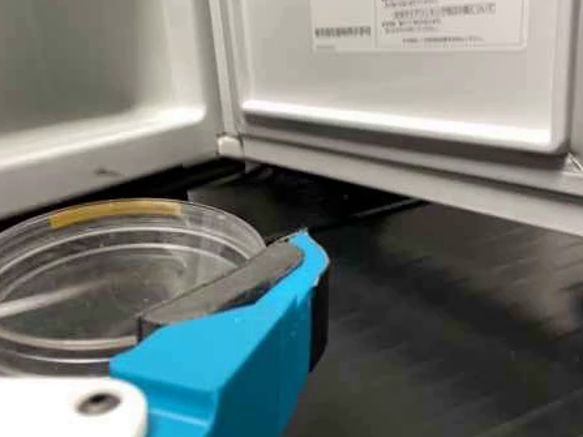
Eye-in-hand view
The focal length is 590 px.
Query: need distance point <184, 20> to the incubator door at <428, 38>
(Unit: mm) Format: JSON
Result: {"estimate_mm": 241}
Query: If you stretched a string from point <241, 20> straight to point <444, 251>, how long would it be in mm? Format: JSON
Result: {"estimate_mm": 223}
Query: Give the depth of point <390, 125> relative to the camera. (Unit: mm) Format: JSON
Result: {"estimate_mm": 324}
